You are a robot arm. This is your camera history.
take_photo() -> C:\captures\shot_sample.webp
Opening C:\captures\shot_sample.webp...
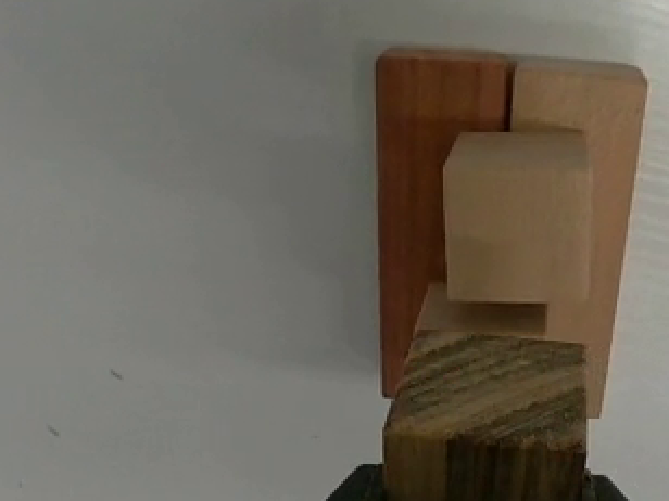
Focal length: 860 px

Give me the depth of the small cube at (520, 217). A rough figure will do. About 171 millimeters.
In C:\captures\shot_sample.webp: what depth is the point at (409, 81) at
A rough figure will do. About 197 millimeters.
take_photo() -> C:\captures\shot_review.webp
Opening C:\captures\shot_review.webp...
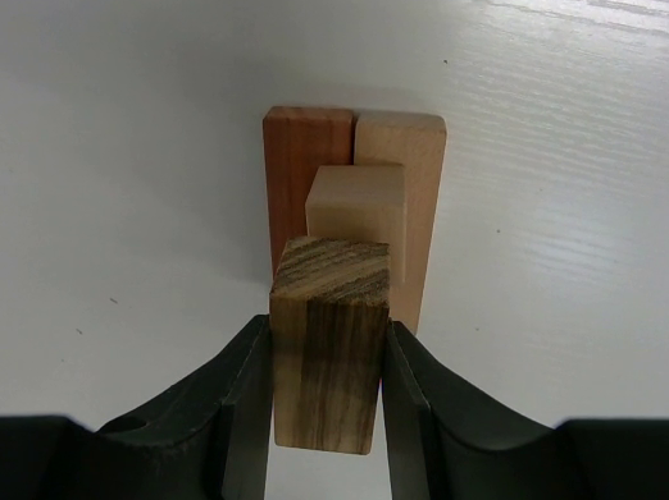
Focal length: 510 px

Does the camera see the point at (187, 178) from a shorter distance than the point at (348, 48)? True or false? False.
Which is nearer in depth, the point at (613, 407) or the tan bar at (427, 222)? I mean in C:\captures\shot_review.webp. The tan bar at (427, 222).
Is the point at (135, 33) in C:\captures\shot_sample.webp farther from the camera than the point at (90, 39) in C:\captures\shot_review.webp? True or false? True.
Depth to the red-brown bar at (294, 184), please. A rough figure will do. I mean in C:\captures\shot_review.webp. About 179 millimeters.
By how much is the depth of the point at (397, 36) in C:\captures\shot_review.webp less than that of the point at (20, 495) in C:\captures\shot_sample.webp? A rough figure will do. 131 millimeters.
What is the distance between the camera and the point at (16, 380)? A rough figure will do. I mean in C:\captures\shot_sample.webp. About 273 millimeters.
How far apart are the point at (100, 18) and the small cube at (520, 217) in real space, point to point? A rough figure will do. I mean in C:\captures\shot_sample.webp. About 116 millimeters.
